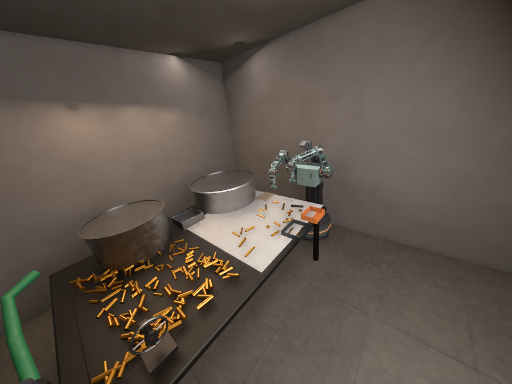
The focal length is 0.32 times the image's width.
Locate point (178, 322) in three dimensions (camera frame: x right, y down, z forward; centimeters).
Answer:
(-41.0, 69.1, 95.4)

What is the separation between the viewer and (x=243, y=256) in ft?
4.590

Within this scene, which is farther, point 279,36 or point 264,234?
point 279,36

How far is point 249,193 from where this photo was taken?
2.169m

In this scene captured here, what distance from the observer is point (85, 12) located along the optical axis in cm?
140.6

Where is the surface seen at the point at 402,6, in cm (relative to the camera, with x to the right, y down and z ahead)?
(129.2, -163.6, 158.9)

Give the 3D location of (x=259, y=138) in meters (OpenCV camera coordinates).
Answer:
(0.061, -0.934, 3.144)

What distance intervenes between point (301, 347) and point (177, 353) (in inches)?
40.58

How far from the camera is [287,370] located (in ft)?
4.289

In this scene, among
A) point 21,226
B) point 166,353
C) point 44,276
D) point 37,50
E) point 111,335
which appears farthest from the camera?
point 44,276

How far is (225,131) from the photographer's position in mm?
3419

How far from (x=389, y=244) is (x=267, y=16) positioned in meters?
2.952

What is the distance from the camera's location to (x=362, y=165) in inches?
89.09

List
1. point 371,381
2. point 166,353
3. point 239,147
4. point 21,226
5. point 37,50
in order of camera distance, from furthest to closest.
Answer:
1. point 239,147
2. point 21,226
3. point 37,50
4. point 371,381
5. point 166,353

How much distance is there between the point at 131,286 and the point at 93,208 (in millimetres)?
1498

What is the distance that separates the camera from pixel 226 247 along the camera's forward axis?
1.519m

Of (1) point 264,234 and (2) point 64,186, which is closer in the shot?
(1) point 264,234

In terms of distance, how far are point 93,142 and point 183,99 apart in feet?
4.301

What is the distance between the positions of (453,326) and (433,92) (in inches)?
78.80

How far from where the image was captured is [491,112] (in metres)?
1.496

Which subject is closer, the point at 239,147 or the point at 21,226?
the point at 21,226

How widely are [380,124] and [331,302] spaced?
6.362ft

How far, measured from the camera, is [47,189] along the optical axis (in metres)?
1.843
